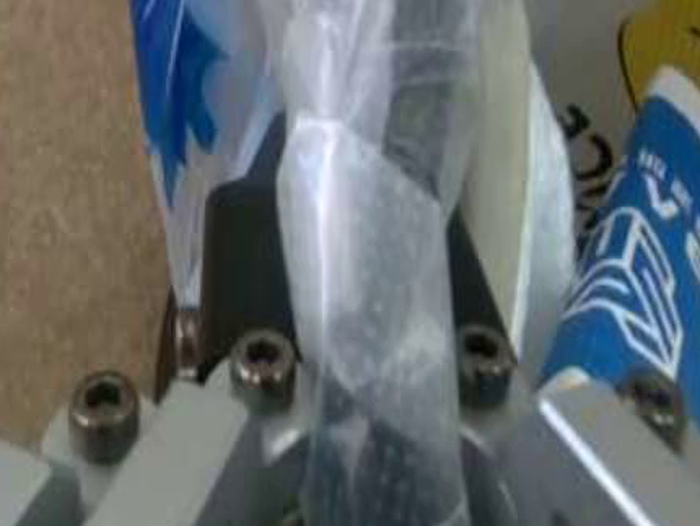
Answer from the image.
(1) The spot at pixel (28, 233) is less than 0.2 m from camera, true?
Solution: nope
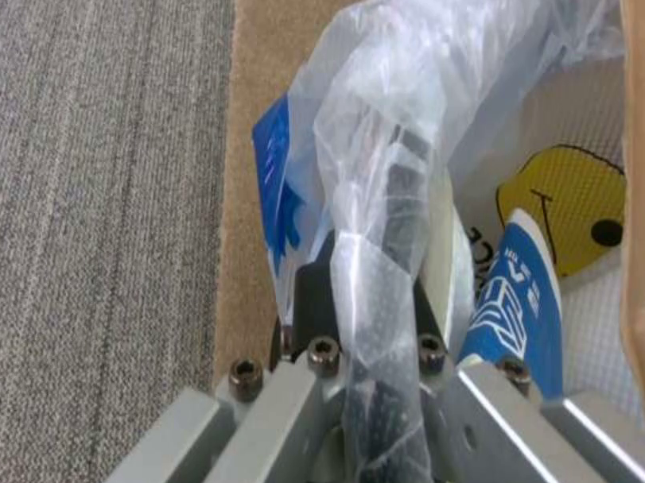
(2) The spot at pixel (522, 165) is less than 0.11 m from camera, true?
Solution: nope
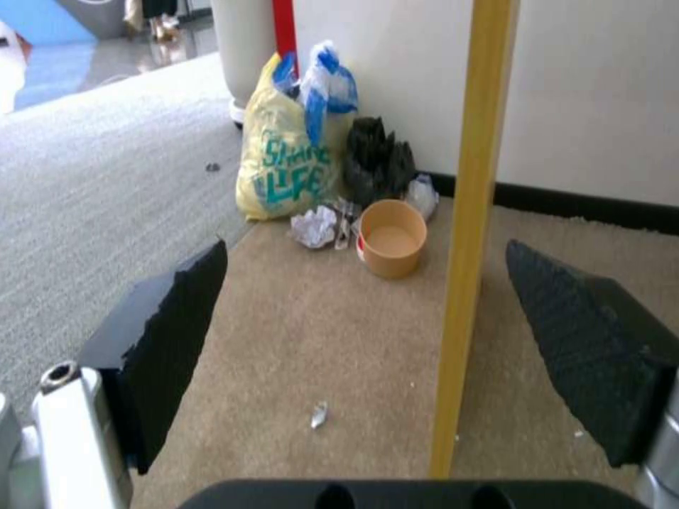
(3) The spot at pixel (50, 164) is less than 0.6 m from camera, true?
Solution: nope
